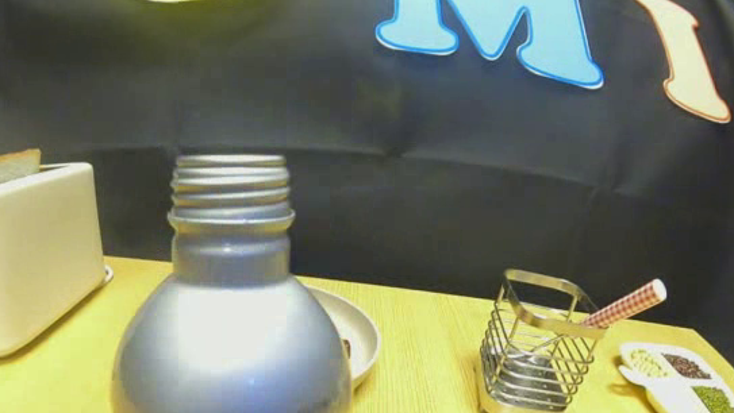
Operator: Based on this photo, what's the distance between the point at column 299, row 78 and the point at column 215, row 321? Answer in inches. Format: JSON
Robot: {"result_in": 21.7}
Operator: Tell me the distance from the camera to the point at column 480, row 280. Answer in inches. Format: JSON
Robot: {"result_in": 24.0}
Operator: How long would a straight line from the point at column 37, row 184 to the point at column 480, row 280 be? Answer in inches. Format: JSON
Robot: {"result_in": 21.9}
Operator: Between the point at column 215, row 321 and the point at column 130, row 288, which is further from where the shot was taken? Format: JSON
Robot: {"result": "point at column 130, row 288"}
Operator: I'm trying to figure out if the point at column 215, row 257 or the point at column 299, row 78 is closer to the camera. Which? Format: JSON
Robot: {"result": "point at column 215, row 257"}
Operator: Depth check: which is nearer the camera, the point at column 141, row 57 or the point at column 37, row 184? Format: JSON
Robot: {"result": "point at column 37, row 184"}
